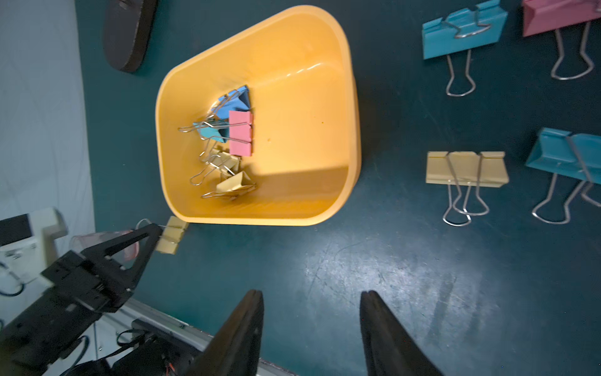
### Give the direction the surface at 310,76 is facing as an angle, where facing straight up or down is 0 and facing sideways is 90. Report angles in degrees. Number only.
1

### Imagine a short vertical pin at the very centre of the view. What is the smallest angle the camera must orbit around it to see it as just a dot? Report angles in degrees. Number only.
28

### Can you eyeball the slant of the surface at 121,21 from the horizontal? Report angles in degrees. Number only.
1

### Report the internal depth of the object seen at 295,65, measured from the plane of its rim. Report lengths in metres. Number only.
0.066

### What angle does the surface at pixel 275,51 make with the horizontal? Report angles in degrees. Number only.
86

